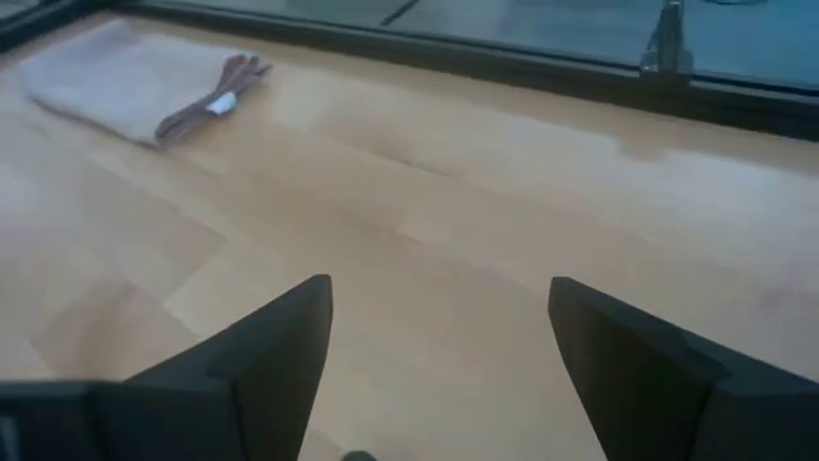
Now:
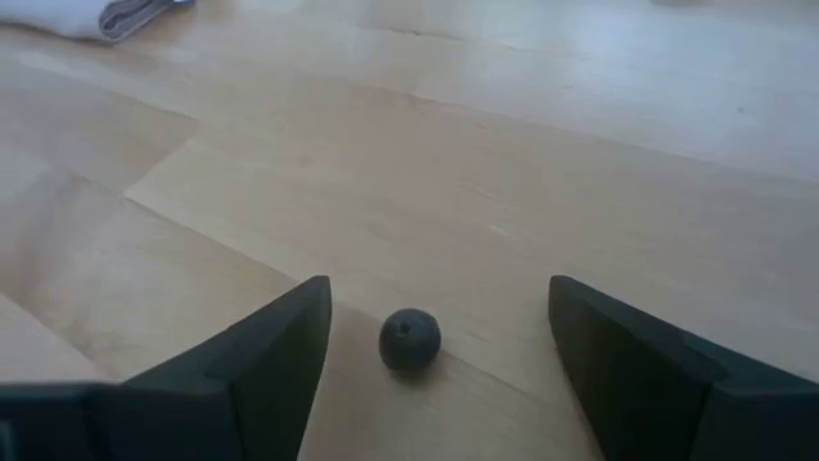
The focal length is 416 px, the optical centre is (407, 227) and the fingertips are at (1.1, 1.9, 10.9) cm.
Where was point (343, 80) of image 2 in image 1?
[345, 207]
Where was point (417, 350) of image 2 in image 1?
out of view
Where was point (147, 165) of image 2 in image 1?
[184, 275]
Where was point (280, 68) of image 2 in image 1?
[295, 189]
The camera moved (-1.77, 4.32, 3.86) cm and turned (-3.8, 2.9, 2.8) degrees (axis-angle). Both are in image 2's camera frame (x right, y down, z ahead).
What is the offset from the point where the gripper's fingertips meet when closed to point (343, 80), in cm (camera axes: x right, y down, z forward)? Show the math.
Match in image 1: (345, 207)
Lens distortion: small
Corrected for the turn = (345, 207) rotated by (3.8, -2.9, -2.8) degrees = (321, 183)
Shift in y = 183 - 80 = 103 px
Pixels from centre = 183 - 227 = -44 px
Depth = (focal length * move down - pixels from centre * move ahead) / shift = (416 * 4.32 - (-44) * 3.86) / 103 = (1797.12 - (-169.84)) / 103 = 1966.96 / 103 = 19.1 cm
Right of the camera = (x - centre x) * depth / focal length = (343 - 407) * 19.1 / 416 = -2.9 cm
Down from the camera = (y - centre y) * depth / focal length = (80 - 227) * 19.1 / 416 = -6.7 cm
Offset = (right, down, depth) - fingertips = (-2.9, -6.7, 19.1) - (1.1, 1.9, 10.9) = (-4.0, -8.6, 8.2) cm
Between the fingers? no
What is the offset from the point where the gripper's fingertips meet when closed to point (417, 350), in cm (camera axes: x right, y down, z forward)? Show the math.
Match in image 1: out of view, so can't triangulate
Depth by eye ≈ 10.1 cm
Right of the camera = (x - centre x) * depth / focal length = (417 - 407) * 10.1 / 416 = 0.2 cm
Down from the camera = (y - centre y) * depth / focal length = (350 - 227) * 10.1 / 416 = 3.0 cm
Offset = (right, down, depth) - fingertips = (0.2, 3.0, 10.1) - (1.1, 1.9, 10.9) = (-0.9, 1.1, -0.8) cm
Between the fingers? yes
